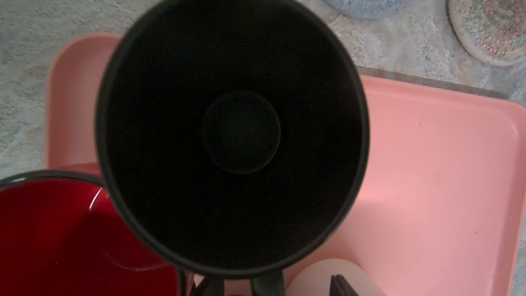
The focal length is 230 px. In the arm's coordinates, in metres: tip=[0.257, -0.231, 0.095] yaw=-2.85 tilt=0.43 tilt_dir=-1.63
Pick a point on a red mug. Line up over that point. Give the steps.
Red mug: pixel (49, 251)
Going straight down, the gripper lands at: (272, 279)
Gap right in the image ≈ -0.115 m
Gap up in the image ≈ -0.002 m
Image right, in the arm's axes = (cos(yaw), sin(yaw)) = (cos(-2.85), sin(-2.85)) = (-0.958, -0.287)
Image up, in the arm's axes = (-sin(yaw), cos(yaw)) = (0.287, -0.958)
Move = gap right * image right + gap up * image up = -0.115 * (-0.958, -0.287) + (-0.002) * (0.287, -0.958) = (0.110, 0.035) m
Goal = tip + move = (0.257, -0.231) + (0.110, 0.035) = (0.367, -0.196) m
Length of the move = sqrt(0.110^2 + 0.035^2) = 0.115 m
Lined up before the move (within 0.02 m)? 0.115 >= 0.02, so no
